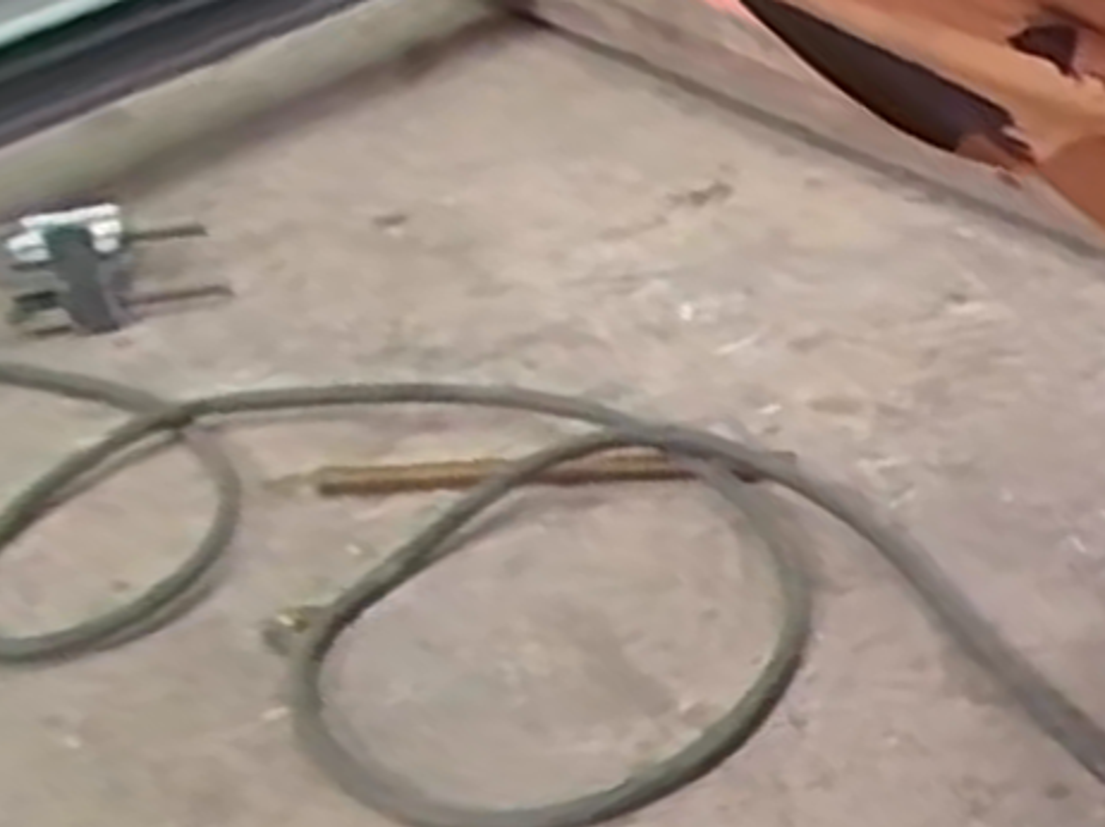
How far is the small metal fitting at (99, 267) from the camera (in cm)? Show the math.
Opposite edges: (11, 321), (229, 286)
True span ~ 8.1 cm
Span in pixels = sqrt((229 - 11)**2 + (321 - 286)**2) = 221 px
Focal length ~ 1920 px
Depth = focal length * true span / span in pixels = 1920 * 8.1 / 221 = 70.4 cm
